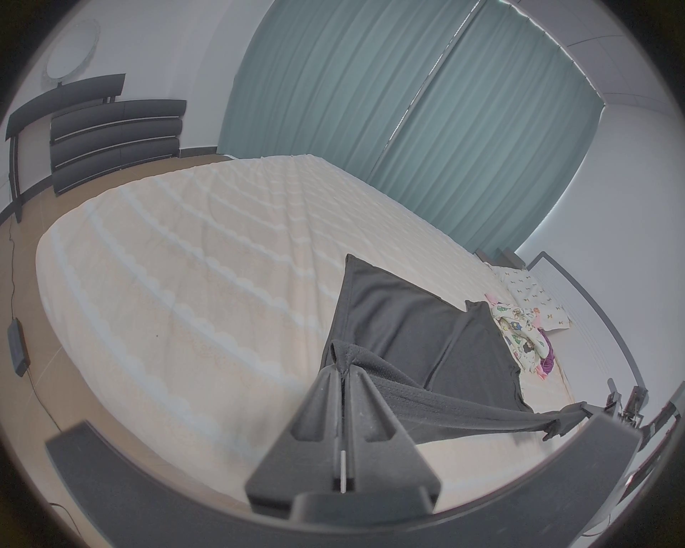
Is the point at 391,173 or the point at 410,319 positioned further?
the point at 391,173

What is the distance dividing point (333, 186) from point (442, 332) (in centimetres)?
69.9

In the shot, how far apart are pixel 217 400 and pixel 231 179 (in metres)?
0.486

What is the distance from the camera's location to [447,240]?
1.153 m

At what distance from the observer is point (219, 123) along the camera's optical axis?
1411 millimetres

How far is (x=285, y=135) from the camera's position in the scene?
1.460m

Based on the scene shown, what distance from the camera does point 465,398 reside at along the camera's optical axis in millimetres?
239

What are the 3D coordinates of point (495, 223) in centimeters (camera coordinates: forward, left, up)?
(142.3, -148.2, 48.9)

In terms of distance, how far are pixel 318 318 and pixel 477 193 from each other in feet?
5.945

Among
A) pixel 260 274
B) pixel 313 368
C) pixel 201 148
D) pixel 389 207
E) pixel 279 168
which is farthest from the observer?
pixel 201 148

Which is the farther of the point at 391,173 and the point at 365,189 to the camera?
the point at 391,173

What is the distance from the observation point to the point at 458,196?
4.567ft

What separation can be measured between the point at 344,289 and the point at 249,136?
6.923 feet

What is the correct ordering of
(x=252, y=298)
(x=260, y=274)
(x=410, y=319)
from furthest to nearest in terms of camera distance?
(x=410, y=319)
(x=260, y=274)
(x=252, y=298)

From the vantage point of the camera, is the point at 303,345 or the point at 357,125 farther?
the point at 357,125

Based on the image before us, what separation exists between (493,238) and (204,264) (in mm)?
2181

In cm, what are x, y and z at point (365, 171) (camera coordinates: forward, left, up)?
(149.2, -21.6, 90.0)

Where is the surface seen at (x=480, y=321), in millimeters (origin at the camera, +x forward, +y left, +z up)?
(469, -419, -142)

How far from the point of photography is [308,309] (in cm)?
24.5

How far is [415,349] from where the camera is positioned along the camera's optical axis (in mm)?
276

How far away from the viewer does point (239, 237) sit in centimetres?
28.4

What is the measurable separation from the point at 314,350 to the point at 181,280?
18.4 cm

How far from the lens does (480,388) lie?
27.1cm
